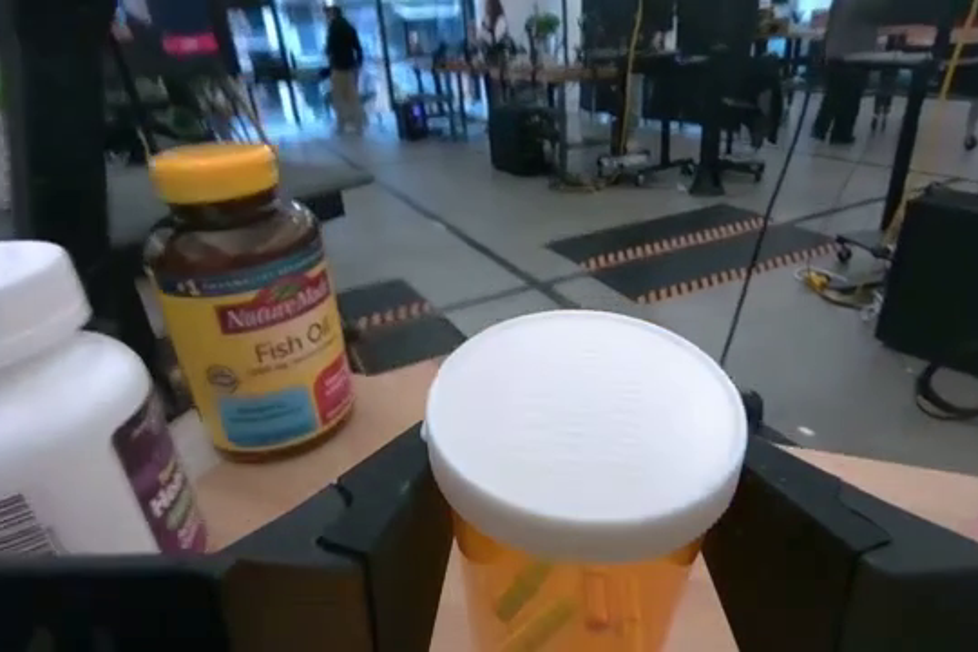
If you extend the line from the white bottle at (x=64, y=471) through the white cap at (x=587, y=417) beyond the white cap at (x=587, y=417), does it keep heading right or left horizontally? right
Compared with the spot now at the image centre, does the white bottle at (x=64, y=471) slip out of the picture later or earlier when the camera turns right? earlier
